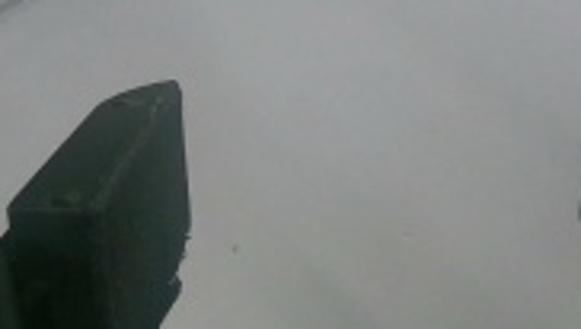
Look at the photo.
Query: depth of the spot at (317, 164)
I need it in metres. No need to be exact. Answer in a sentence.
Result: The z-distance from the camera to the spot at (317, 164) is 0.20m.
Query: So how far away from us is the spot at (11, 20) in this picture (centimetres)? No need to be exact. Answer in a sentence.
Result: The camera is separated from the spot at (11, 20) by 24cm.
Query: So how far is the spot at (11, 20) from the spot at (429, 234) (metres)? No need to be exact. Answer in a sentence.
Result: The spot at (11, 20) and the spot at (429, 234) are 0.16m apart.
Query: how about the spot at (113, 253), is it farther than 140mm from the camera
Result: no
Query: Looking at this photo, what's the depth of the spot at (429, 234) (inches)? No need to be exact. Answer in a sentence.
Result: From the viewpoint of this photo, the spot at (429, 234) is 7in away.
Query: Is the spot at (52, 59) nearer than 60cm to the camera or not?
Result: yes
